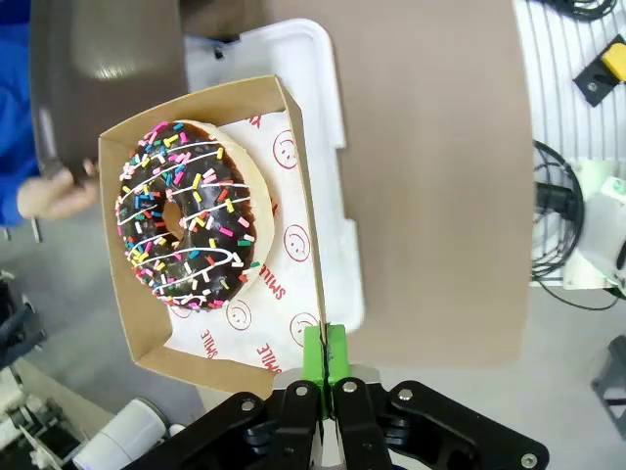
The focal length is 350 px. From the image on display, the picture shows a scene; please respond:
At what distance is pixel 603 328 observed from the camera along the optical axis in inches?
45.40

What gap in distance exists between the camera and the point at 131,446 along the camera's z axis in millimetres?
2229

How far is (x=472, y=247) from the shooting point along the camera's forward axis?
0.457 m

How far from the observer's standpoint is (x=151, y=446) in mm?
2404

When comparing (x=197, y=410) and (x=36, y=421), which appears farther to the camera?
(x=36, y=421)

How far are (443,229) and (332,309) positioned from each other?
0.706 ft

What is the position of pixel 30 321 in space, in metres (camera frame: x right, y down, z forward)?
(-3.300, 0.964, 3.134)

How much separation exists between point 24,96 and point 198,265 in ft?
1.874

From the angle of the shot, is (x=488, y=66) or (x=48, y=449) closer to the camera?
(x=488, y=66)

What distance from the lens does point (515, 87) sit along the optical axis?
1.214ft

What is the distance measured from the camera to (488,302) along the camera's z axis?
0.473m

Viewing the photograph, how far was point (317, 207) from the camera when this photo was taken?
0.509m

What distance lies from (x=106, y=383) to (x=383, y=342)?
3.282 meters

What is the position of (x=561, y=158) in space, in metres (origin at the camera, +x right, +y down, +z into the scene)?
(0.415, -0.135, 0.474)

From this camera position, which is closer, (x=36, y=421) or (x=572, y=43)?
(x=572, y=43)

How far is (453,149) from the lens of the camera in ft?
1.395

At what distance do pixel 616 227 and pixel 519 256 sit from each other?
0.552 ft
